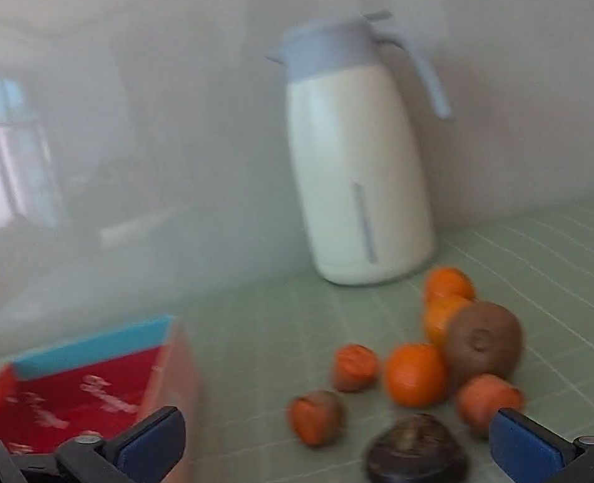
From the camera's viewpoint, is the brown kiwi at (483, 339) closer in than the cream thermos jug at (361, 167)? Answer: Yes
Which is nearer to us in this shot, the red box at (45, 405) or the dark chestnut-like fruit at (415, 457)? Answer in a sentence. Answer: Comparing how far the red box at (45, 405) and the dark chestnut-like fruit at (415, 457) are from the camera, the nearer is the dark chestnut-like fruit.
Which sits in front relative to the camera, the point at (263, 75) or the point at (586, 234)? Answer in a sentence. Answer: Between the point at (263, 75) and the point at (586, 234), the one closer to the camera is the point at (586, 234).
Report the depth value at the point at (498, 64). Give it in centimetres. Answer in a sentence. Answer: The camera is separated from the point at (498, 64) by 53.2 centimetres.
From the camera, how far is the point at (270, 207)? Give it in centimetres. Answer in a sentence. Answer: The point at (270, 207) has a depth from the camera of 56.2 centimetres.
